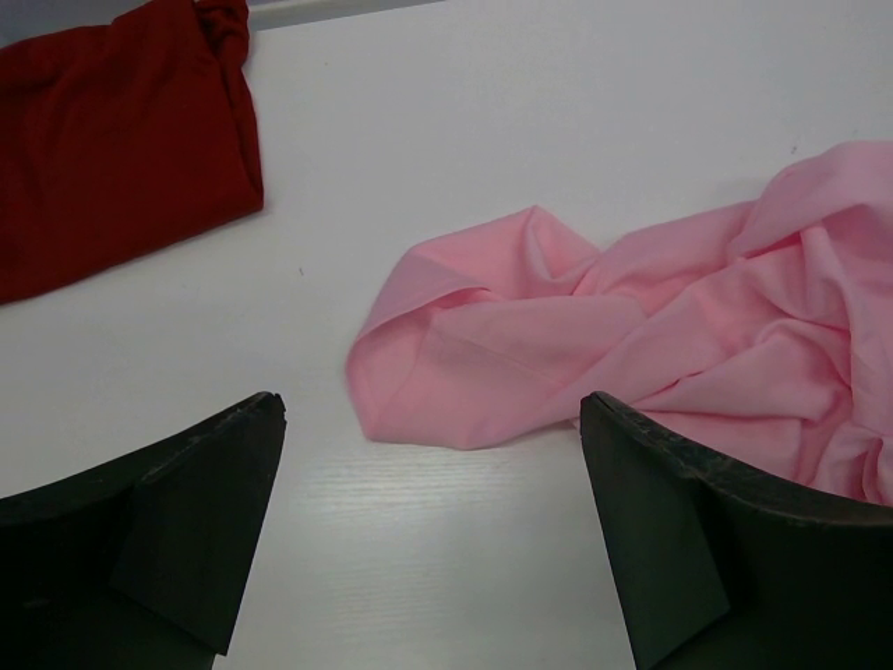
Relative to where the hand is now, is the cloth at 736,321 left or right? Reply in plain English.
From what I can see, right.
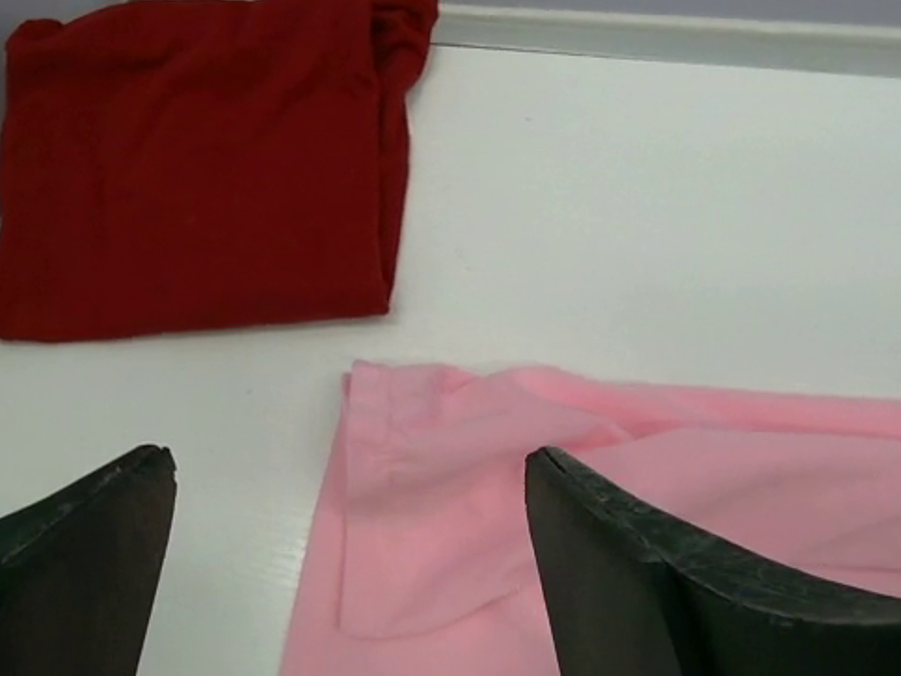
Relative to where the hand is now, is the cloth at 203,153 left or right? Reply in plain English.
From what I can see, left.
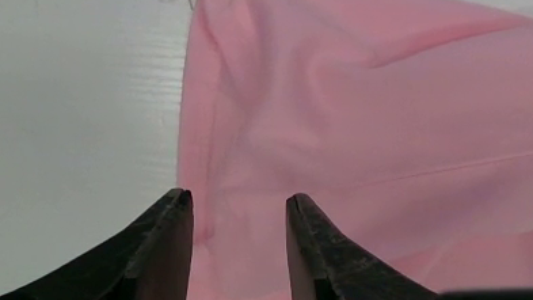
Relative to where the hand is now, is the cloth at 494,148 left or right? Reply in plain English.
From what I can see, right.
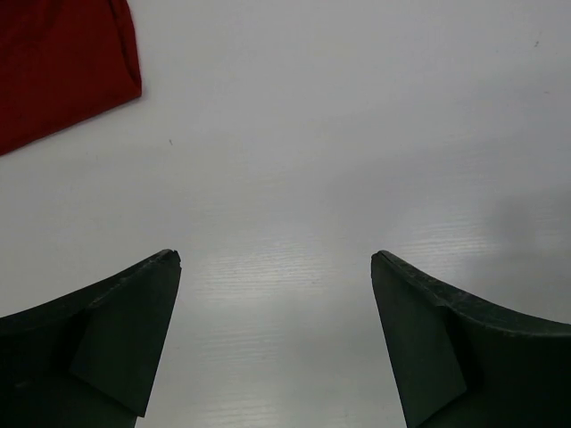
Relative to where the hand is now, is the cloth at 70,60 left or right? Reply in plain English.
From what I can see, left.
